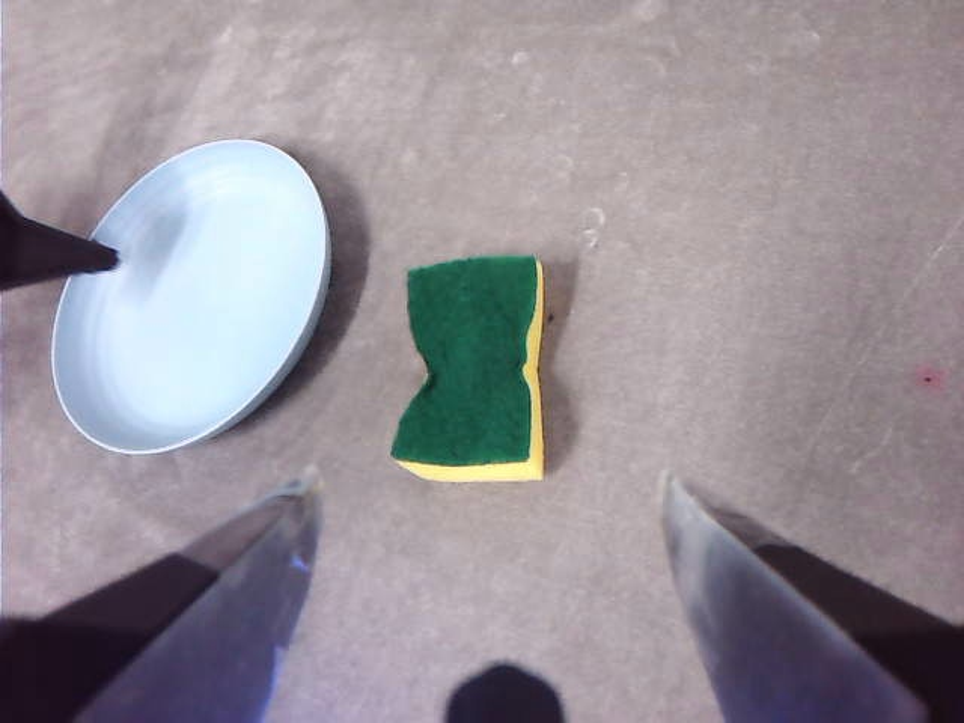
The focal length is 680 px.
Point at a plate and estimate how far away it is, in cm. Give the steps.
Pixel: (175, 339)
Edges: (116, 450), (273, 146)
Size in pixels = √((273 − 116)² + (450 − 146)²) = 342 px
True size ≈ 19.5 cm
Distance from the camera = focal length × true size / size in pixels = 680 × 19.5 / 342 = 38.8 cm
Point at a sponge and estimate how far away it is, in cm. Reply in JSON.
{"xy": [470, 428], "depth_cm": 29.4}
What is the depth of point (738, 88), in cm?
33.7
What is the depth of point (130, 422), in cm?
39.3
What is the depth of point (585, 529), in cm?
29.5
